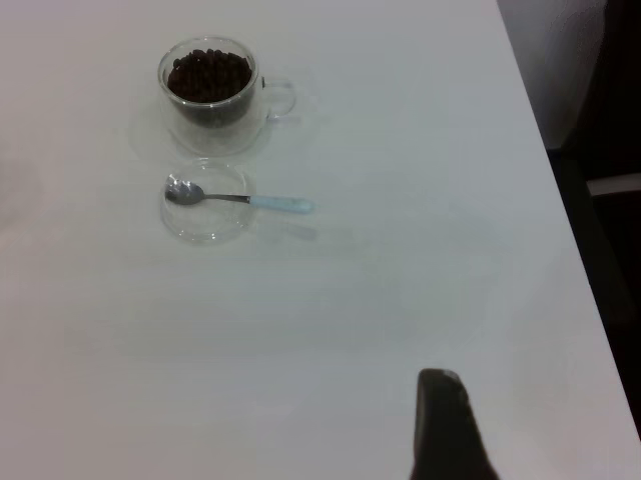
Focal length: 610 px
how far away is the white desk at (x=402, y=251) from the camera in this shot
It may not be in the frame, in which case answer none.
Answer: 53.5 cm
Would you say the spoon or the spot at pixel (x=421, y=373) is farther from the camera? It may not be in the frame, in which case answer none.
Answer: The spoon
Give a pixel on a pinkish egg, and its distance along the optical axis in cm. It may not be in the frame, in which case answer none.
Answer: none
